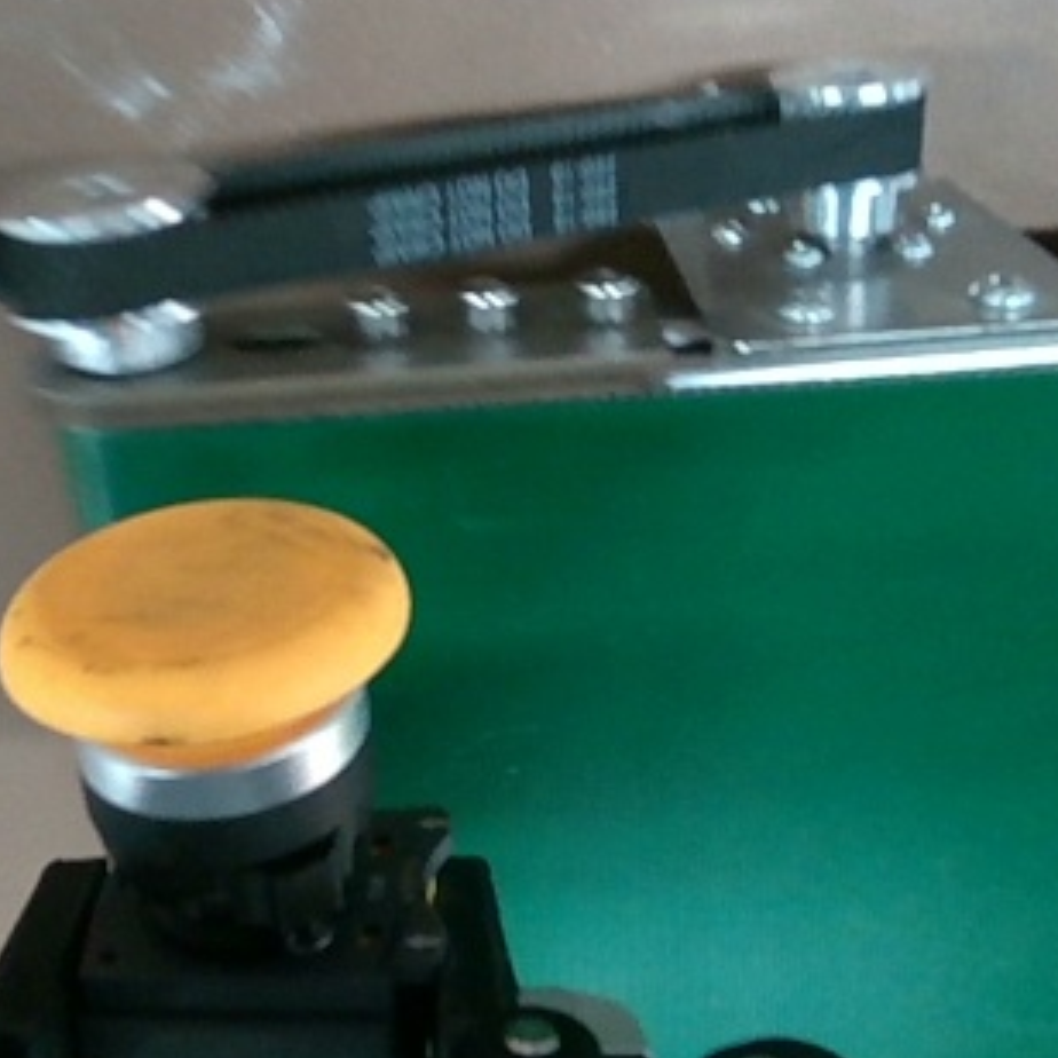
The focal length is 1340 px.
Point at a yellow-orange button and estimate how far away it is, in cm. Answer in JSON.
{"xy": [190, 637], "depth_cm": 11.8}
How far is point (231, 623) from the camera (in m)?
0.119
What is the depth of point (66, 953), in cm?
13.7
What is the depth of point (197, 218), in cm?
16.4
